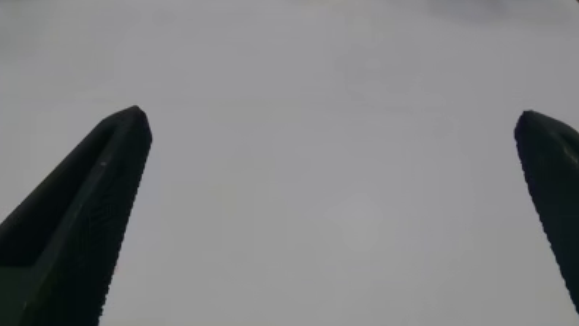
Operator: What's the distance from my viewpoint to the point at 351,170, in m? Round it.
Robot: 0.30 meters
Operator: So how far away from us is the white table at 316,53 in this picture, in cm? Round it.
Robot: 39 centimeters
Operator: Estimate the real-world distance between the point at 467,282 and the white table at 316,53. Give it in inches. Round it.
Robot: 9 inches
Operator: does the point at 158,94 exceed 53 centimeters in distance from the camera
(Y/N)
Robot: N
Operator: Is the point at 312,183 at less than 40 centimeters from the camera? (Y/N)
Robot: Y
